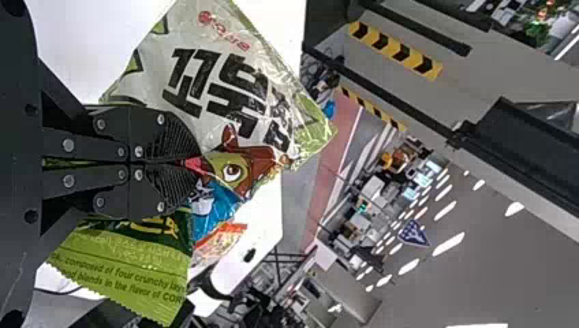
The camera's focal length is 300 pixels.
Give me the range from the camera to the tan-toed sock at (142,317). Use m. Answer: Tan-toed sock not visible
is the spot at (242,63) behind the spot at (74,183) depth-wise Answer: Yes
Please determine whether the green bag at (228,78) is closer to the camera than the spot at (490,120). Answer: Yes
